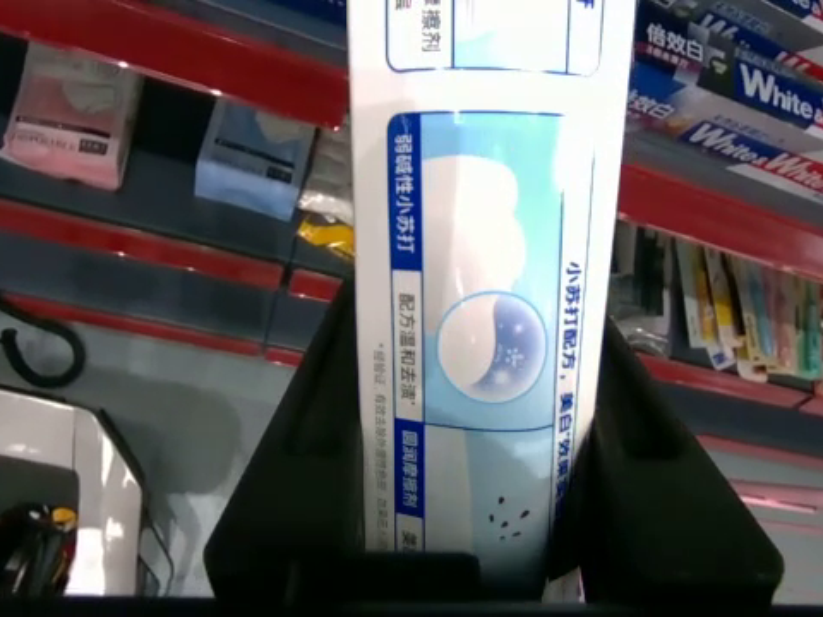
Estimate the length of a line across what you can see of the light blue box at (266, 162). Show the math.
Physical size ≈ 11.8 cm
Edges: (202, 145), (304, 173)
Apparent size = sqrt((304 - 202)^2 + (173 - 145)^2) = 106 px
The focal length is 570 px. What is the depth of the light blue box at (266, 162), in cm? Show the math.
Distance from the camera = focal length * physical size / apparent size = 570 * 11.8 / 106 = 63.5 cm
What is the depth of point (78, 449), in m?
0.840
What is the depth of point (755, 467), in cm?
133.2
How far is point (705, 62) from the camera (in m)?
0.306
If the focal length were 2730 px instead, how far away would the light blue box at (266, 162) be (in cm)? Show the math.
Distance from the camera = focal length * physical size / apparent size = 2730 * 11.8 / 106 = 303.9 cm
